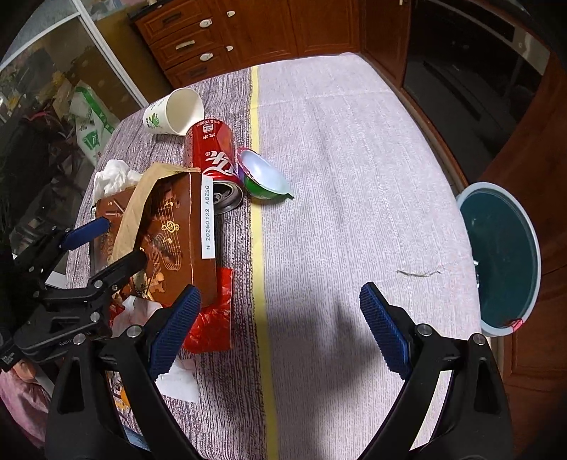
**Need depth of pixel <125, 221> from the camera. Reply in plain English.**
That's 147 millimetres.

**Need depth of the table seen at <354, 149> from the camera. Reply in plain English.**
That's 220 millimetres.

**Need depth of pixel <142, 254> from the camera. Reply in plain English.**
That's 153 millimetres.

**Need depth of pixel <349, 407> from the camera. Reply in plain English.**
That's 128 millimetres.

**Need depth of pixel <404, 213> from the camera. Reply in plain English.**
That's 183 millimetres.

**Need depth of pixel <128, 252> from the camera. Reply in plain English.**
That's 151 millimetres.

